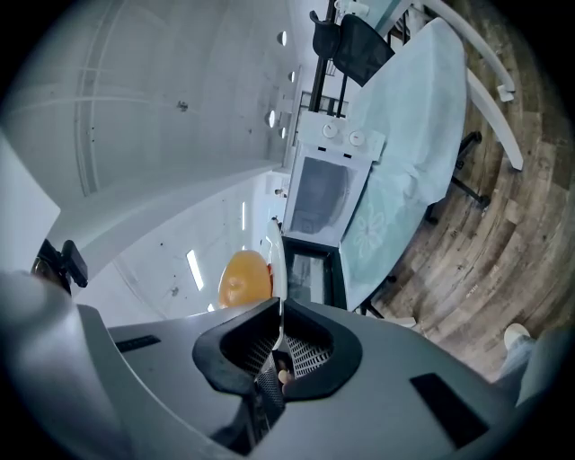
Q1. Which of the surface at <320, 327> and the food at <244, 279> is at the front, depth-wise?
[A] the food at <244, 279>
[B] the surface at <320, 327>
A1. B

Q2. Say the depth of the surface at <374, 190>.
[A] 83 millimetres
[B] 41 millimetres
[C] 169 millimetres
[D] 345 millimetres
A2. D

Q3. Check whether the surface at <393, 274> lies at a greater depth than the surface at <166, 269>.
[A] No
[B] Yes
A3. A

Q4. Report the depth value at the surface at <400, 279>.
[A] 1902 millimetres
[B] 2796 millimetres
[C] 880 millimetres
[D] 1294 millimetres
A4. C

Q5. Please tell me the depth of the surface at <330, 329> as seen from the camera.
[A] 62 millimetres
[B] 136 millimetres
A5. A

